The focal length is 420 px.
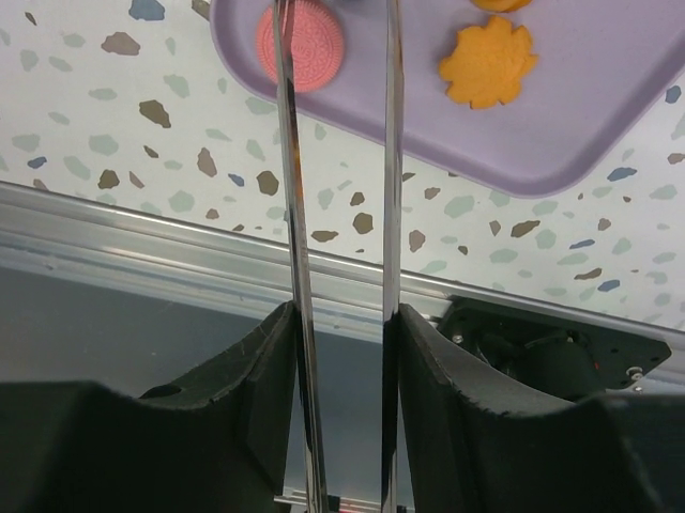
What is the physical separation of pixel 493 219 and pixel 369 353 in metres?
0.179

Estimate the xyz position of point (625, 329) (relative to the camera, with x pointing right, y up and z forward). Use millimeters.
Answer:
(236, -57, 358)

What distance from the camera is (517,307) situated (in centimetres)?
34.7

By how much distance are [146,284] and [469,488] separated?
0.346 m

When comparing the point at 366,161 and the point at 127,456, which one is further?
the point at 366,161

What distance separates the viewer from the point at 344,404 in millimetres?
466

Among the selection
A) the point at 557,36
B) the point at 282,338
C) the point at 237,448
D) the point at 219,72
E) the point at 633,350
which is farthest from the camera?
the point at 633,350

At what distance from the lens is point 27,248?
0.333 meters

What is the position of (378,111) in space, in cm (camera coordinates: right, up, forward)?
(1.5, 8.6, 23.7)

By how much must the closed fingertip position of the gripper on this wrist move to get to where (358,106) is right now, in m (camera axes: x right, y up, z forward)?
(0.005, 0.106, 0.087)

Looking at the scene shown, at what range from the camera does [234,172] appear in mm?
275

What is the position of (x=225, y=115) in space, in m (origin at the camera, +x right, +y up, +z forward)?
(-0.074, 0.087, 0.248)

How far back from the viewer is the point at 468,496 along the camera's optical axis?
0.216ft

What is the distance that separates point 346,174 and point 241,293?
0.478ft

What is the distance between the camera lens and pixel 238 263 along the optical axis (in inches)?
13.03

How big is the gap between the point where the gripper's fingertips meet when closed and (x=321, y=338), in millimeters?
245

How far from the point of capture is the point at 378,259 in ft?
1.050

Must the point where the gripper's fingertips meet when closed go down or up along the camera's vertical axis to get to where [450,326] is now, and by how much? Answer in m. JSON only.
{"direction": "down", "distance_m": 0.035}

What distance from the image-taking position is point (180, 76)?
234 millimetres

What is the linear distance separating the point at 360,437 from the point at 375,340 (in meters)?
0.201

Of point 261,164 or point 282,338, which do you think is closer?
point 282,338

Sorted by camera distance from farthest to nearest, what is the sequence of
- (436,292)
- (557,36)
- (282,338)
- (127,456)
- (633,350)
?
1. (633,350)
2. (436,292)
3. (557,36)
4. (282,338)
5. (127,456)

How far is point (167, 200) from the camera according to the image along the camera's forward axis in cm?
29.5

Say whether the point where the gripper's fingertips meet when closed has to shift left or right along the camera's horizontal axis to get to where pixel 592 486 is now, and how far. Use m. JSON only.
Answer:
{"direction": "right", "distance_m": 0.022}

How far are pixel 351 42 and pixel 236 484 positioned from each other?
0.683ft

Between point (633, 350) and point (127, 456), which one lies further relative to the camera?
point (633, 350)

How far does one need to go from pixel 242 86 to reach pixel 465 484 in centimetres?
21.5
